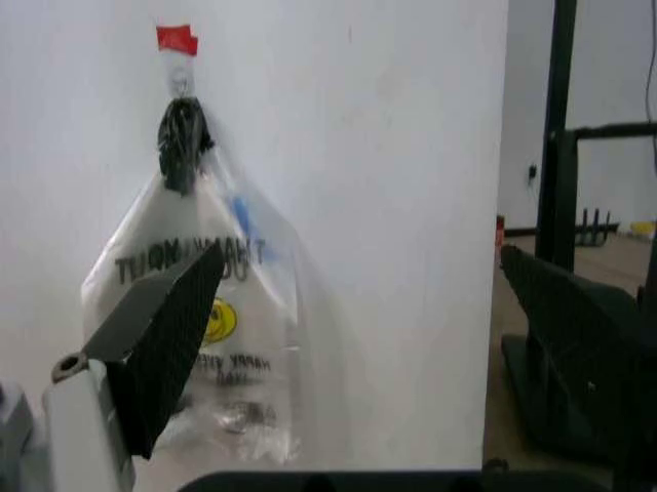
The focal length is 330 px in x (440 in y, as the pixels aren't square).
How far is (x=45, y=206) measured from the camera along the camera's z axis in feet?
1.719

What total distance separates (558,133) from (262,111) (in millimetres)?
814

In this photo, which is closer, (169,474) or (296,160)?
(296,160)

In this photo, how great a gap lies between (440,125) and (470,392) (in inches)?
14.35

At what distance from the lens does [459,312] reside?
584 millimetres

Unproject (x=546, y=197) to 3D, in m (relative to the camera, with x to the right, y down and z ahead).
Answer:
(0.611, -0.108, 0.907)

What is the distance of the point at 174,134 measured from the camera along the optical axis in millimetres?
492

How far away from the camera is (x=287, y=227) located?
1.778ft

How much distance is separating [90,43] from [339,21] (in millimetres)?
373

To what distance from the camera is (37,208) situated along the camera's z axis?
524 millimetres

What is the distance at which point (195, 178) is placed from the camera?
50.4cm

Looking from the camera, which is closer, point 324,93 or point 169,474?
point 324,93

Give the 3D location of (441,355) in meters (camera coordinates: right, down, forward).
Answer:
(0.210, 0.142, 0.594)

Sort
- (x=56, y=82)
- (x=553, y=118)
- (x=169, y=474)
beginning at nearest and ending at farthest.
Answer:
(x=56, y=82), (x=169, y=474), (x=553, y=118)

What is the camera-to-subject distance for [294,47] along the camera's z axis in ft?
1.658

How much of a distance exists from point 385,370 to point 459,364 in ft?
0.445

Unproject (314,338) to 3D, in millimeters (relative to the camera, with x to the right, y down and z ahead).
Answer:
(-18, 116, 576)

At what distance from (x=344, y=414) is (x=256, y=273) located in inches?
10.41

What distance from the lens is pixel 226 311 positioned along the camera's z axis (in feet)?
1.713

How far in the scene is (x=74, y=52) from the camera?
1.615ft

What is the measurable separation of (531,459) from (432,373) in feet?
1.328

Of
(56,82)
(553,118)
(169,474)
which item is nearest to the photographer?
(56,82)
